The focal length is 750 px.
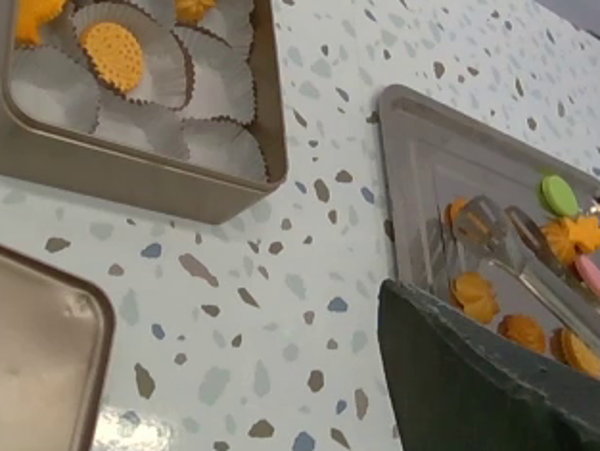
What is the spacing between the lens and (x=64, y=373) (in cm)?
38.0

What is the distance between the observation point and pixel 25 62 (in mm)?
412

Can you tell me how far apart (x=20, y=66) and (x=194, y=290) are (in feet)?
0.554

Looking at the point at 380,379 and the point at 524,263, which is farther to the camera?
the point at 524,263

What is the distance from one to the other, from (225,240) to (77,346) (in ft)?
0.428

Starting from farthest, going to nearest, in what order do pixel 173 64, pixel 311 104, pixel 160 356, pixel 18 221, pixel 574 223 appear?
1. pixel 574 223
2. pixel 311 104
3. pixel 173 64
4. pixel 160 356
5. pixel 18 221

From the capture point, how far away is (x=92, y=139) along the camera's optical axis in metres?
0.371

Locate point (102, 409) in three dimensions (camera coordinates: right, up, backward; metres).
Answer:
(-0.104, -0.096, -0.389)

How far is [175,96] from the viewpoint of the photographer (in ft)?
1.567

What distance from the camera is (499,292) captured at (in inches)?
26.07

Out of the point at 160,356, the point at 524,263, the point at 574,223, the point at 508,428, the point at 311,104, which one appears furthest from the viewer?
the point at 574,223

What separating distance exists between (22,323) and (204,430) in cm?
12.0

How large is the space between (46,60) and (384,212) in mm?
293

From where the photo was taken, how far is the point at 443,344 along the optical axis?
0.116 meters

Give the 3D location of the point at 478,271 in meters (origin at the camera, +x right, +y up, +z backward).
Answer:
(0.147, -0.037, -0.655)

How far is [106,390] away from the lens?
1.293ft

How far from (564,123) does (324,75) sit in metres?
0.370

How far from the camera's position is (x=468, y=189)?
695 millimetres

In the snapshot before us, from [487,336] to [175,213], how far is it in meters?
0.362

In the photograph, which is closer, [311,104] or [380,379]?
[380,379]

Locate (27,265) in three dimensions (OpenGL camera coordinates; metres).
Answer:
(-0.145, -0.022, -0.385)

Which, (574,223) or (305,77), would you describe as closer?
(305,77)

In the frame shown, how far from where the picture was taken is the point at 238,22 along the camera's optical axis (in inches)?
20.76
